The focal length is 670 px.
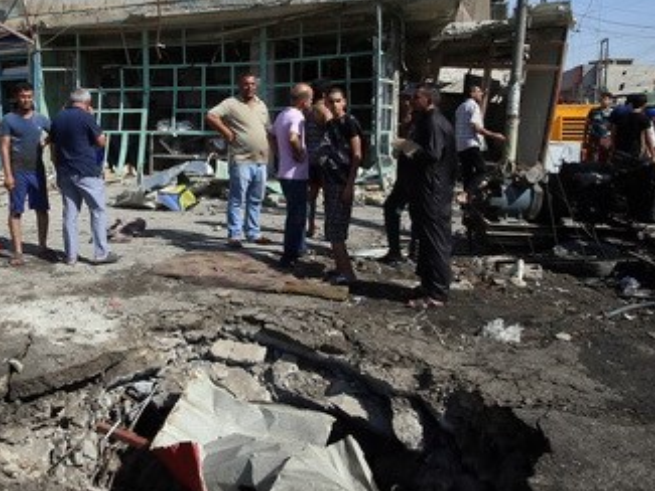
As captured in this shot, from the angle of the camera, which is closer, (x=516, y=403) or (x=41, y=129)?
(x=516, y=403)

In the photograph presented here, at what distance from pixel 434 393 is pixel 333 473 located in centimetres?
75

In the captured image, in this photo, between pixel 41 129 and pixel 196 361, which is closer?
pixel 196 361

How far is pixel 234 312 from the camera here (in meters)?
4.59

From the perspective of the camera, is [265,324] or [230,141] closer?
[265,324]

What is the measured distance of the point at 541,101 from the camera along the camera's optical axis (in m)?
14.7

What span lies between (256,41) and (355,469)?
916 cm

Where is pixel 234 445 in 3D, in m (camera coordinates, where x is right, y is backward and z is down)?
(-0.49, -3.56, 1.05)

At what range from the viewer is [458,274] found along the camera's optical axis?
5927 mm

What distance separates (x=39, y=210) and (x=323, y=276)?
269 centimetres

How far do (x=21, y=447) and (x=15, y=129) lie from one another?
3.25 metres

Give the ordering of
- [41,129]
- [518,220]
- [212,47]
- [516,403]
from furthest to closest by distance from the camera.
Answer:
[212,47] → [518,220] → [41,129] → [516,403]

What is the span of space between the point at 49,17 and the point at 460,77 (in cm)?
1255

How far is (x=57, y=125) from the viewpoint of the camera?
5.57m

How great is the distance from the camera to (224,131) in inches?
241

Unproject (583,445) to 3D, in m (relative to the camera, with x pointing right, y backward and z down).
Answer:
(1.13, -3.03, 0.88)

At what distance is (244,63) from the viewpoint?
11393 mm

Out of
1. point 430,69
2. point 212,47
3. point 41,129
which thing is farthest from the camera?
point 430,69

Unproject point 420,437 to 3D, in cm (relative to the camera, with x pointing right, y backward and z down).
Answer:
(50, -371, 104)

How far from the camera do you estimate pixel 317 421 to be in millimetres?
3882

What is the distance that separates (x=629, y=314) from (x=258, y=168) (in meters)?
3.46

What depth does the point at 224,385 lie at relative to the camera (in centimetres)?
418

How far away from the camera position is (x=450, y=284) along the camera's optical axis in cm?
521
